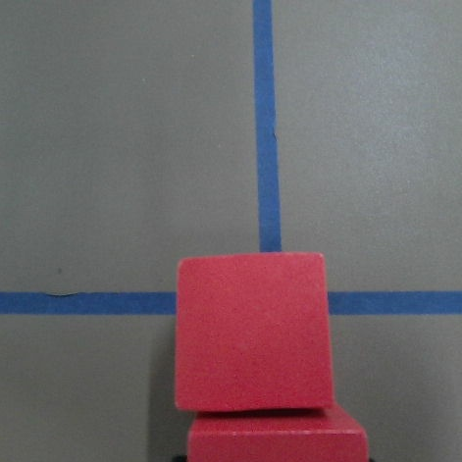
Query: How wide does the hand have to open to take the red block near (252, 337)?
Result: 4.9 cm
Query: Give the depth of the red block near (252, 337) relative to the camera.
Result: Roughly 14.6 cm from the viewpoint.
